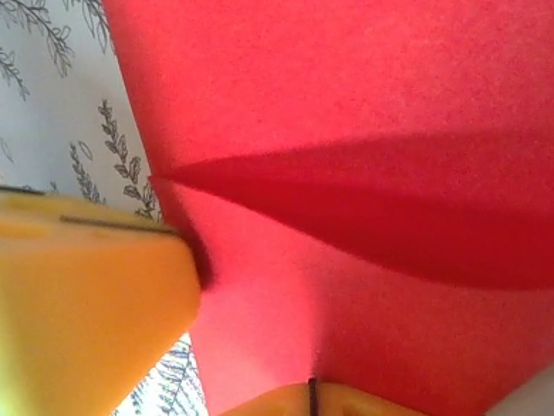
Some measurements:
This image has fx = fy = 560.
Query: Now determine: the surface at column 185, row 46 or the paper at column 418, row 41, which is farther from the camera?
Result: the surface at column 185, row 46
Query: Find the distance between the surface at column 418, row 121 and the camera. In cm, please.
Result: 6.4 cm
Query: For this image, determine the depth of the surface at column 97, row 101. In cm, please.
Result: 11.1 cm
Query: Tell me the distance from the viewpoint to the surface at column 151, row 314. In cm, please.
Result: 9.1 cm
Query: Who is nearer to the camera, the surface at column 189, row 369 or the surface at column 259, row 328?
Result: the surface at column 259, row 328
Query: How much is the distance from the paper at column 418, row 41 to the surface at column 185, row 46? In cm, please.
Result: 4.0 cm
Query: Where along the depth axis is the surface at column 181, row 240, counting from the camera? In cm, please.
Result: 9.9 cm
